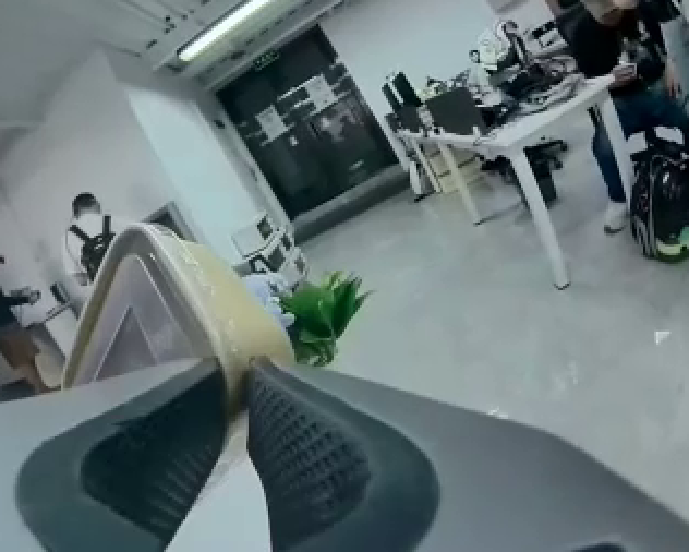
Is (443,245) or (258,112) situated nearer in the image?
(443,245)

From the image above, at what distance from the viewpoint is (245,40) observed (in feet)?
12.28

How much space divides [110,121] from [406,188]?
4234mm

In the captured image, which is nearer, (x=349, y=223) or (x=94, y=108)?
(x=94, y=108)

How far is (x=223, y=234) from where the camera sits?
2.95 m

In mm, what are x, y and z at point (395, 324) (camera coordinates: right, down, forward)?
(320, 298, 2179)

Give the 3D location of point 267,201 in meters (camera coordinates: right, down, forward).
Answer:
(-1.181, -1.145, 5.009)

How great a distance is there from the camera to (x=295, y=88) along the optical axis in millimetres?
4589

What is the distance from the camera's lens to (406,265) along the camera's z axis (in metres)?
2.86

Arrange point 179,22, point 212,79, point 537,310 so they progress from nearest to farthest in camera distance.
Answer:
point 537,310 → point 179,22 → point 212,79

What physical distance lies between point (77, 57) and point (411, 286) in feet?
11.58

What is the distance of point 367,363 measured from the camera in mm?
1962

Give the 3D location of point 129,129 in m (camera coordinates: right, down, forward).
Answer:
(-1.787, -1.214, 2.212)

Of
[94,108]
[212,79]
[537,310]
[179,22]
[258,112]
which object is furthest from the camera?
[258,112]

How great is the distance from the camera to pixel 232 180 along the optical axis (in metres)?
3.69

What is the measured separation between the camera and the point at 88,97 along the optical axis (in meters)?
2.07

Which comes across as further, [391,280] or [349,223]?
[349,223]

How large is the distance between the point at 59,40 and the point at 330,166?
4.09m

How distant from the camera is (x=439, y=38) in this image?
4150 millimetres

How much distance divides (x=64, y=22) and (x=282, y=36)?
3188mm

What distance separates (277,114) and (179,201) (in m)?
3.01

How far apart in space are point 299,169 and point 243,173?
1.03 meters

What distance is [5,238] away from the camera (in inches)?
100.76
